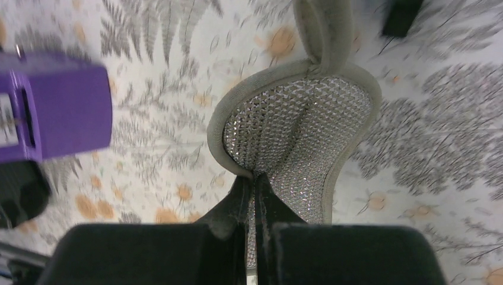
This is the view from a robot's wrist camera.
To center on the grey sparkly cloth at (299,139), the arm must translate right.
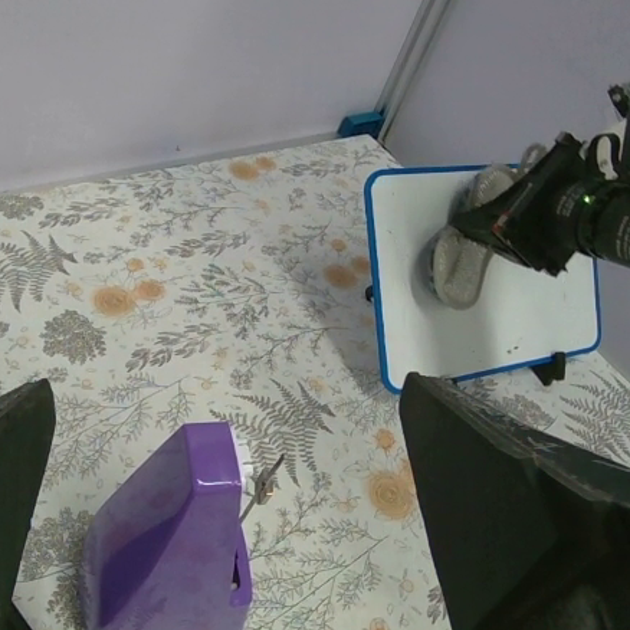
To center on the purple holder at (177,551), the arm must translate left.
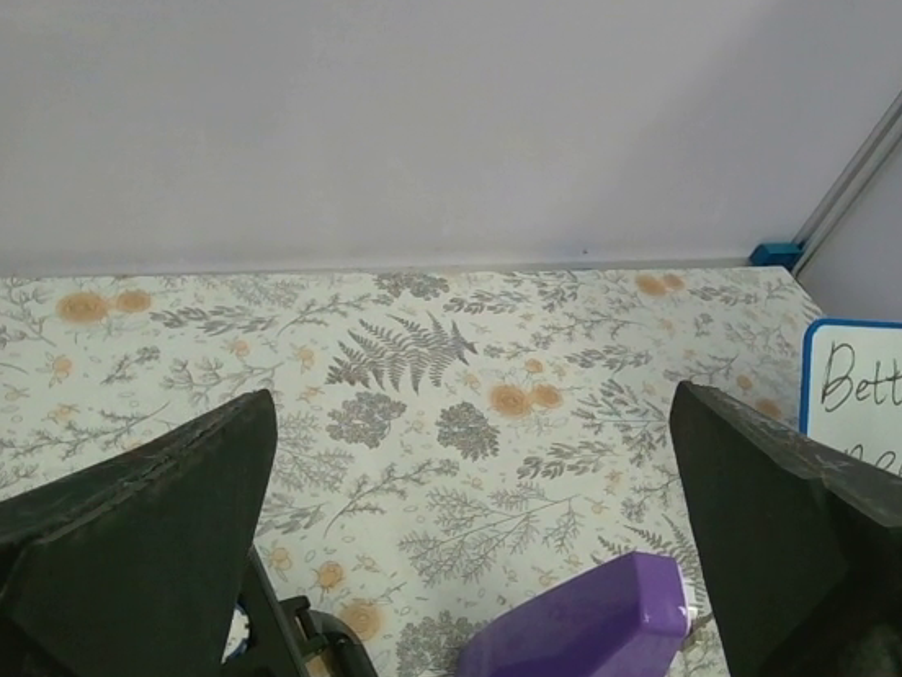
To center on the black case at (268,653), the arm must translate left.
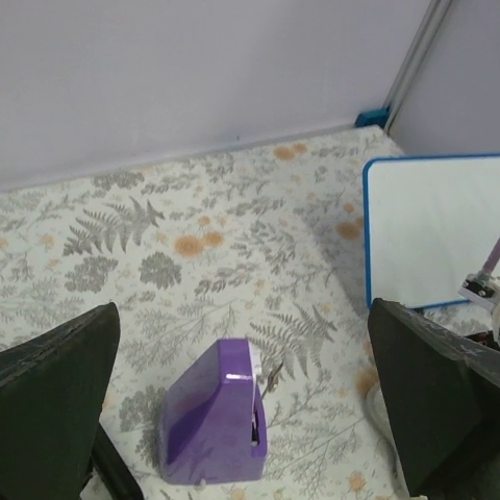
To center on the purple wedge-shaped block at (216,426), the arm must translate left.
